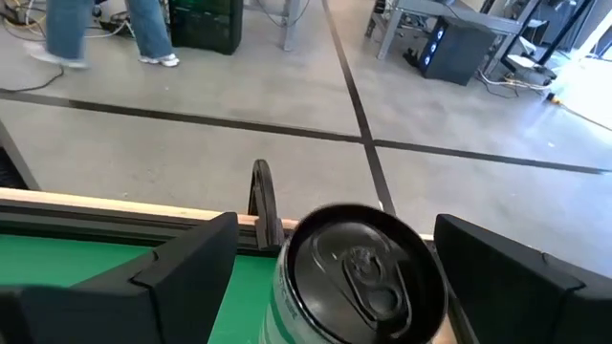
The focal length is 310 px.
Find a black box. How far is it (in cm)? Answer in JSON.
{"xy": [455, 49], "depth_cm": 283.2}
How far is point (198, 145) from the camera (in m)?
1.572
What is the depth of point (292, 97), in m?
2.115
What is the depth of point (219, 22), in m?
2.268
